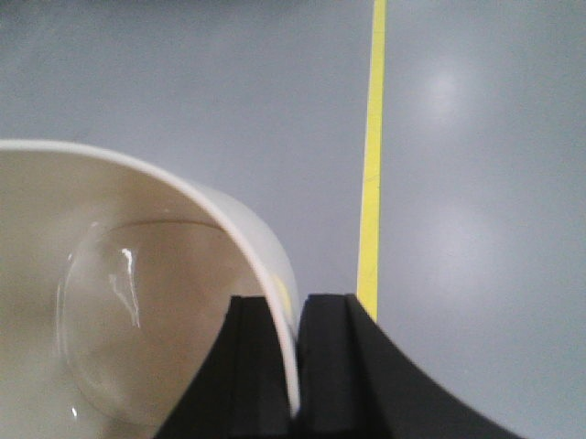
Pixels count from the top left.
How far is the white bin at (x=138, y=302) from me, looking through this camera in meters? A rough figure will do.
0.2 metres

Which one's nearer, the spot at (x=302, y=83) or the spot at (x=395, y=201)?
the spot at (x=395, y=201)

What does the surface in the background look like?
A smooth, slightly shiny grey surface

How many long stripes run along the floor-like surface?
There is one stripe.

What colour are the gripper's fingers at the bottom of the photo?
Black

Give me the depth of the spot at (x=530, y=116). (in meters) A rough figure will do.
1.6 metres

